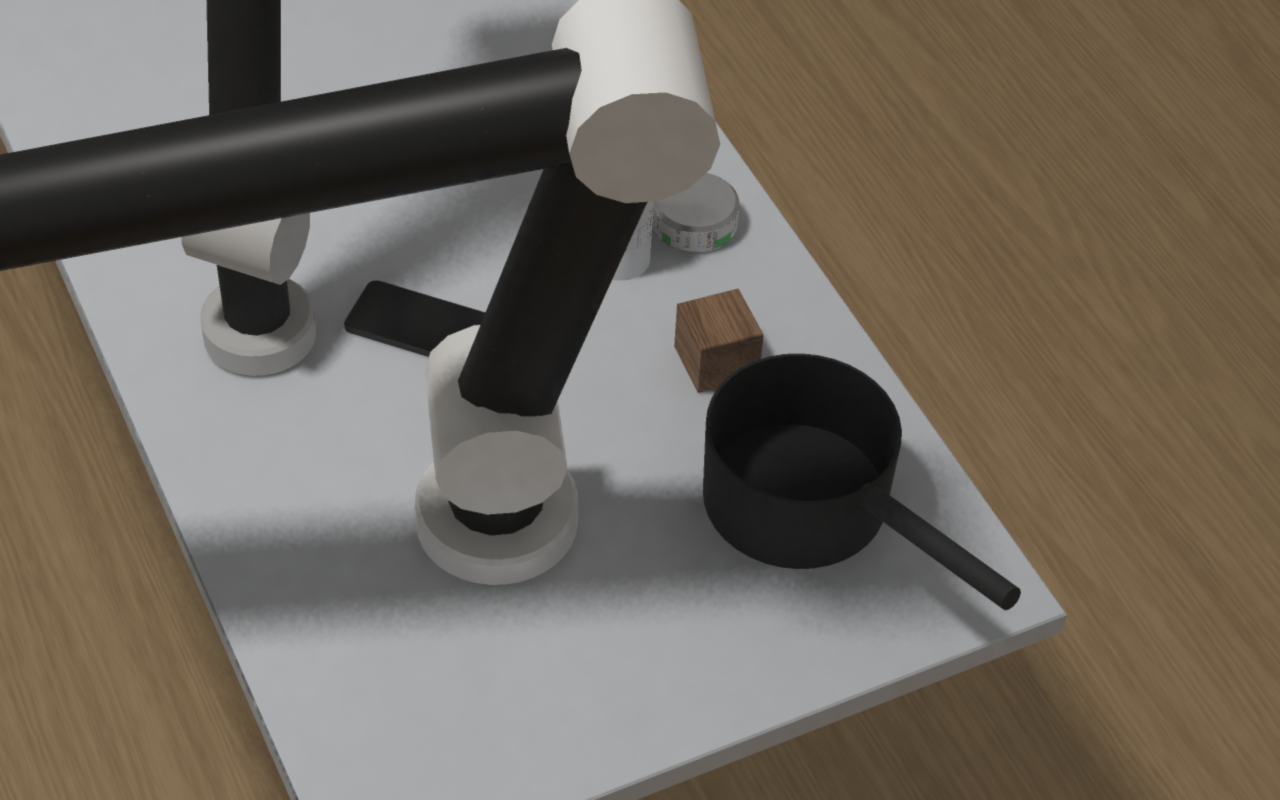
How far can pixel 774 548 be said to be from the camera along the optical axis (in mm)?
2093

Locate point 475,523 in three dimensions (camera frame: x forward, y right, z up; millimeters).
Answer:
(2073, -141, -106)

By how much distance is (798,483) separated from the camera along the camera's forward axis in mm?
2168

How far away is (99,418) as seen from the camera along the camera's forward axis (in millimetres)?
3071

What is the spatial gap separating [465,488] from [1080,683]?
1116 millimetres

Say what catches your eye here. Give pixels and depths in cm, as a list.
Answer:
- can (698, 216): 234.0 cm
- cube (716, 337): 220.3 cm

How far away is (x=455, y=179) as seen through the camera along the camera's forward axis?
175.8cm

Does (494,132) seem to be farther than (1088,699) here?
No

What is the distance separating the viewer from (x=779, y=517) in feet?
6.75

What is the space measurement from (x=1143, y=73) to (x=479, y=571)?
184.6 centimetres

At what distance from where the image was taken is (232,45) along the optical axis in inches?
78.77

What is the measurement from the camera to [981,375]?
316.9 centimetres

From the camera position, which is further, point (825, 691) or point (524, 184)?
point (524, 184)

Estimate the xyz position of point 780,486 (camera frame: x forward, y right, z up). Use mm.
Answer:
(2165, 126, -77)

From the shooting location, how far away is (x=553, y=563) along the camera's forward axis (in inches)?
82.53

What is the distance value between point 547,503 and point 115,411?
114.0 centimetres

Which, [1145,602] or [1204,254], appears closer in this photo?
[1145,602]

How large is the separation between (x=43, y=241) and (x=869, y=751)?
1352mm
